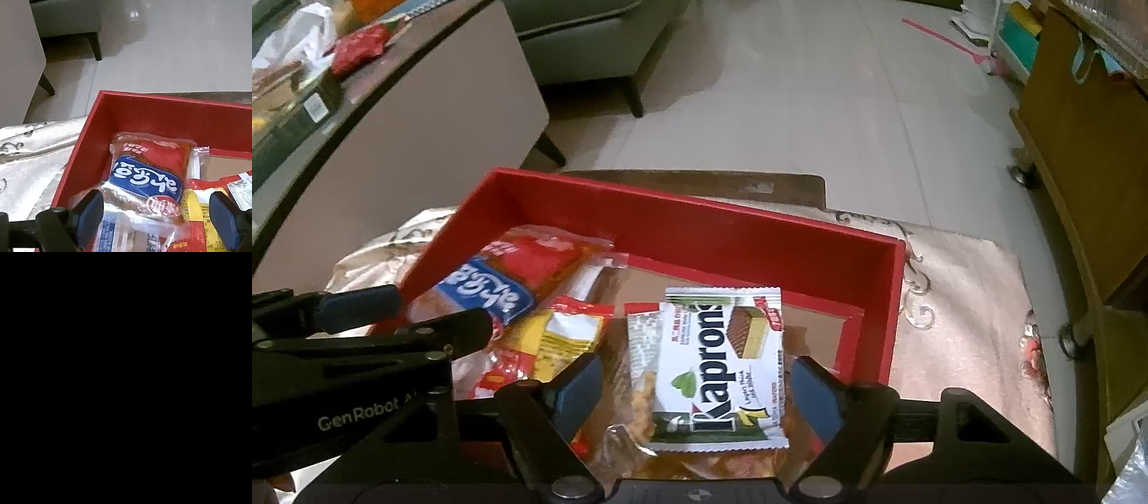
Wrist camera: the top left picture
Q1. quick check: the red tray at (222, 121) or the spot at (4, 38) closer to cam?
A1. The red tray at (222, 121).

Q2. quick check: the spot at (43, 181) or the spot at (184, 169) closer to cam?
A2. The spot at (184, 169).

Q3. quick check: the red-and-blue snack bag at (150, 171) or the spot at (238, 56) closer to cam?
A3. The red-and-blue snack bag at (150, 171).

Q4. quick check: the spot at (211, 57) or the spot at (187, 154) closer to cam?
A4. The spot at (187, 154).

